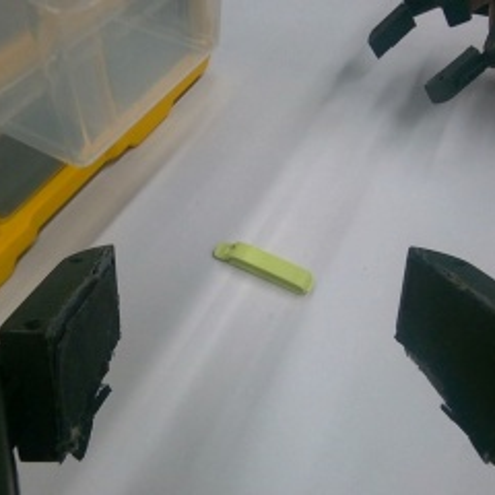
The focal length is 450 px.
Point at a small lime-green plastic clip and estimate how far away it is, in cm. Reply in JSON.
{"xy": [246, 256], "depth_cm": 28.9}
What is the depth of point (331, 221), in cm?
32.3
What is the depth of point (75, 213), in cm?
32.6
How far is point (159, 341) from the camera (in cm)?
26.8
